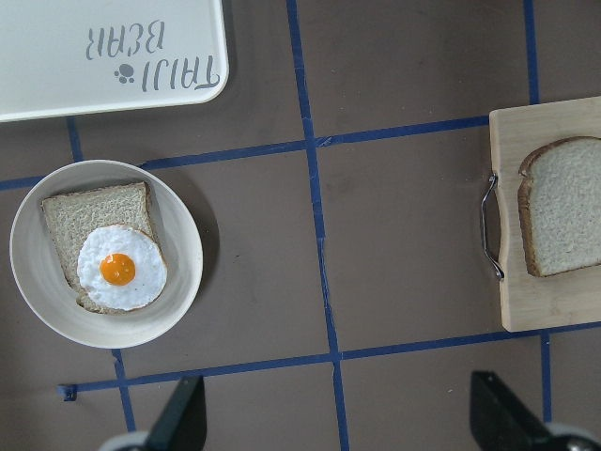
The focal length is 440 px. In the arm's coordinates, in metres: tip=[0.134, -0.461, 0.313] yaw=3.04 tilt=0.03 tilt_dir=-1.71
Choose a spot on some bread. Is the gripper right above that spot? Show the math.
Bread: at (560, 188)
Going straight down, the gripper lands at: (314, 254)
Error right in the picture ≈ 0.250 m
Error up in the picture ≈ 0.066 m
Picture right, in the arm's axes = (cos(yaw), sin(yaw)) = (cos(3.04), sin(3.04)) = (-0.995, 0.101)
Picture up, in the arm's axes = (-sin(yaw), cos(yaw)) = (-0.101, -0.995)
Move = error right × picture right + error up × picture up = 0.250 × (-0.995, 0.101) + 0.066 × (-0.101, -0.995) = (-0.255, -0.040) m
New position = tip + move = (0.134, -0.461) + (-0.255, -0.040) = (-0.121, -0.501) m
Length of the move = √((-0.255)² + (-0.040)²) = 0.258 m
Lined up (within 0.02 m)? 0.258 ≥ 0.02, so no
